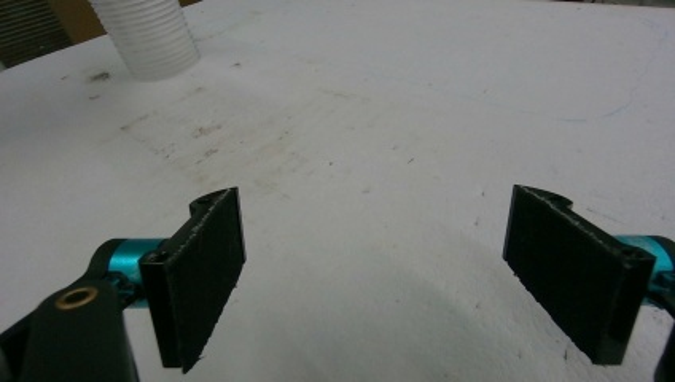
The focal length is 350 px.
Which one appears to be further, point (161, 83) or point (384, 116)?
point (161, 83)

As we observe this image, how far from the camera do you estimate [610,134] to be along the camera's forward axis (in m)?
0.182

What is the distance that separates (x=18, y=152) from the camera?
0.263m

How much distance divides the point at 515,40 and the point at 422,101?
120 mm

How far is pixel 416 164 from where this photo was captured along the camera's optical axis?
18.7cm

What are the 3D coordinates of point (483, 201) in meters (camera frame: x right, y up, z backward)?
(0.068, -0.005, -0.162)

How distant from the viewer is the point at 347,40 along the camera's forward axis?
1.105ft

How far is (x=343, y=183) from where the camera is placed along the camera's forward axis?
0.184 m

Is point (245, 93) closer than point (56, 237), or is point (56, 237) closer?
point (56, 237)

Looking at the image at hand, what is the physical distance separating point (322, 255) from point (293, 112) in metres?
0.130

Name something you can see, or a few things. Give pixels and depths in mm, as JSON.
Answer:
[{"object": "white ribbed cylinder", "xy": [152, 37], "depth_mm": 307}]

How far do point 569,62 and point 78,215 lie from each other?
333mm

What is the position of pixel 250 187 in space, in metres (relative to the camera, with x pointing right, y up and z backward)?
(-0.048, 0.002, -0.193)

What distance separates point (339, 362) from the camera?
0.118 meters

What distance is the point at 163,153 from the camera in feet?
0.760

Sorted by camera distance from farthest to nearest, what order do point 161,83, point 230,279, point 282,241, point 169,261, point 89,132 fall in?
1. point 161,83
2. point 89,132
3. point 282,241
4. point 230,279
5. point 169,261

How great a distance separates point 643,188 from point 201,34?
0.445 metres

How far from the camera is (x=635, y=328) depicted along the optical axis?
113 millimetres
